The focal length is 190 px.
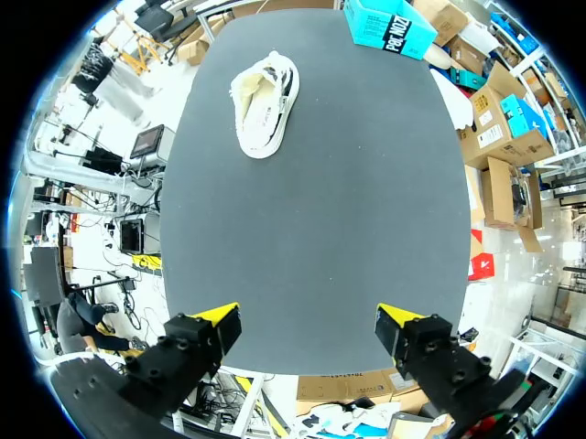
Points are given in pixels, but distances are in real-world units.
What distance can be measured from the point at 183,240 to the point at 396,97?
562 millimetres

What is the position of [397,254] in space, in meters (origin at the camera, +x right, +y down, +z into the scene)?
(0.168, 0.039, 0.323)

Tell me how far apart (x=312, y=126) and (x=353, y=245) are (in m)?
0.236

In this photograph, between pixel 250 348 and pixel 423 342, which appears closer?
pixel 423 342

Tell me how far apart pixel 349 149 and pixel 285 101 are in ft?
0.488

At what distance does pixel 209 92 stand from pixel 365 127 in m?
0.384

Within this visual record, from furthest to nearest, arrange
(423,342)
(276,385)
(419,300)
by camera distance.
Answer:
(276,385) → (419,300) → (423,342)

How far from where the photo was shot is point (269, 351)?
0.324 meters

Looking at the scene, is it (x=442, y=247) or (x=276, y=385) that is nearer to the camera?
(x=442, y=247)

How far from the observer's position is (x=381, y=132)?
326 millimetres

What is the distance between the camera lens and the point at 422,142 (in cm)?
32.5

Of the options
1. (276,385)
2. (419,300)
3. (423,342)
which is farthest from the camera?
(276,385)

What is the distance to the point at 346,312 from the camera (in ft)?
1.059

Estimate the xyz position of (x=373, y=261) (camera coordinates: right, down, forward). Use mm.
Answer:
(119, 49, 323)

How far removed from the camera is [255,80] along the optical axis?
0.844 ft

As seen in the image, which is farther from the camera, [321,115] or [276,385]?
[276,385]

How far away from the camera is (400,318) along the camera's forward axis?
0.237ft

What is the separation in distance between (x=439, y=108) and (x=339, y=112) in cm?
29.0

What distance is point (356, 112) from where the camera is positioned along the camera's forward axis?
0.328 m

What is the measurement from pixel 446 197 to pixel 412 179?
9.3 centimetres

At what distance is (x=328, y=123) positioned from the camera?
1.077ft

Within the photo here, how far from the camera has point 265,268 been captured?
0.327 meters

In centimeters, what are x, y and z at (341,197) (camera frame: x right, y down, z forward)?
(6.1, -6.3, 32.6)
